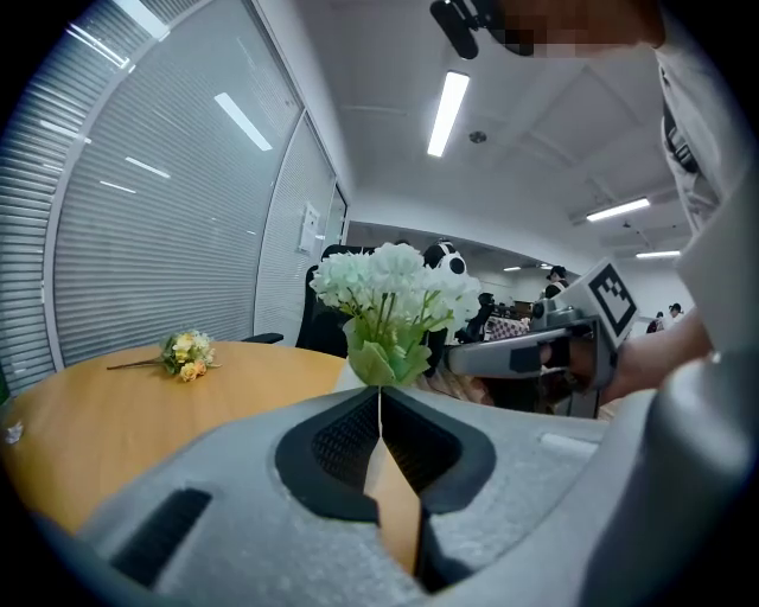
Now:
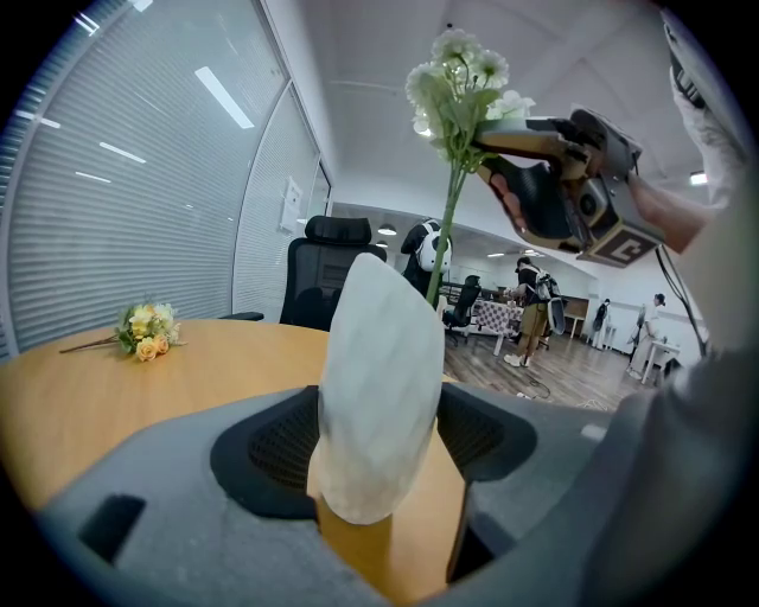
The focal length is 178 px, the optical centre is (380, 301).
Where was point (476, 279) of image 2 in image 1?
[489, 296]
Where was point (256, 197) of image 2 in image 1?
[277, 223]
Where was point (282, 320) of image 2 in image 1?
[300, 342]
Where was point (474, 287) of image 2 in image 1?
[488, 305]
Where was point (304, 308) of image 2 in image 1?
[319, 332]
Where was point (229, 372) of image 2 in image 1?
[260, 392]
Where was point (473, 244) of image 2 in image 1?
[489, 258]
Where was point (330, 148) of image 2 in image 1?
[345, 168]
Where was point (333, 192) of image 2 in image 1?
[350, 211]
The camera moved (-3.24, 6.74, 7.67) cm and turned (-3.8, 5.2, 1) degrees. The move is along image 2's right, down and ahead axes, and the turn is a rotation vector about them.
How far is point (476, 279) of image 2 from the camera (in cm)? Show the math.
In image 1: (489, 296)
Lens distortion: too large to triangulate
Depth ≈ 265.8 cm
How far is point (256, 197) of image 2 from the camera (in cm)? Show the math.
In image 1: (277, 223)
Lens distortion: too large to triangulate
Depth ≈ 99.6 cm
